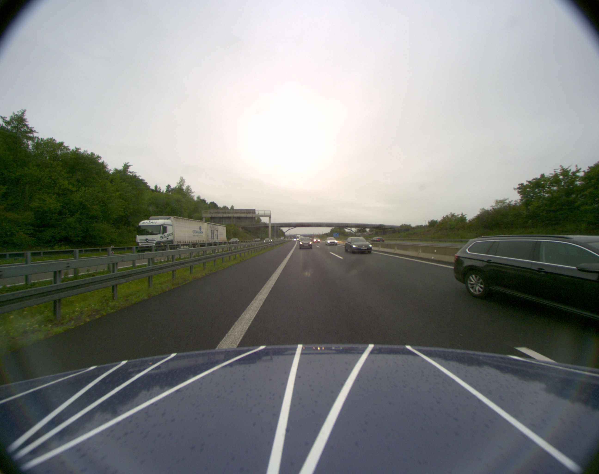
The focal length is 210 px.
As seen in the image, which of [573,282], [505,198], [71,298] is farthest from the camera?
[505,198]

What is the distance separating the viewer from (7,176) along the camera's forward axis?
2149 centimetres

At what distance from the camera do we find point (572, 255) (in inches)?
167

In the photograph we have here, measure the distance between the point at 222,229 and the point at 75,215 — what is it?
17.8 metres

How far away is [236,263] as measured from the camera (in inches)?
553

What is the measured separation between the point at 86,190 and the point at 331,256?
3235 cm

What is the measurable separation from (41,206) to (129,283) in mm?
26752

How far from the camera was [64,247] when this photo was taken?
21876 millimetres

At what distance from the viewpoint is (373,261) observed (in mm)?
13291

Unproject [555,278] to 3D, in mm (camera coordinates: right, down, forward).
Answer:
(4069, 624, 3354)

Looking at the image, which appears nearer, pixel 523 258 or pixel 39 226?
pixel 523 258

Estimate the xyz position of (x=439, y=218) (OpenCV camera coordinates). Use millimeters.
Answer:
(38046, -5616, 57795)

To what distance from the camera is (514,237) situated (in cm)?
3000

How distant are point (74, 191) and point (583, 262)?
36.6 meters

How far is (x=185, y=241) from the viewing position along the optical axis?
2526cm

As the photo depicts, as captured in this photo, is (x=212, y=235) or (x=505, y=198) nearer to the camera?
(x=212, y=235)

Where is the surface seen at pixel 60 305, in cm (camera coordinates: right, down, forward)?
(-470, 129, 412)

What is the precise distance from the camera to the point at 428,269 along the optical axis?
9.82 meters

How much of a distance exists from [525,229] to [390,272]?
3579 centimetres

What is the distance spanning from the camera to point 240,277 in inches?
359

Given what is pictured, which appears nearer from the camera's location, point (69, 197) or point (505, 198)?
point (69, 197)

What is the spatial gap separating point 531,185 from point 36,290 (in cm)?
4901

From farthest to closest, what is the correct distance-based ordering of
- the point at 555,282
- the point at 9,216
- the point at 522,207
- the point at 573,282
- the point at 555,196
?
the point at 522,207 > the point at 555,196 > the point at 9,216 > the point at 555,282 > the point at 573,282
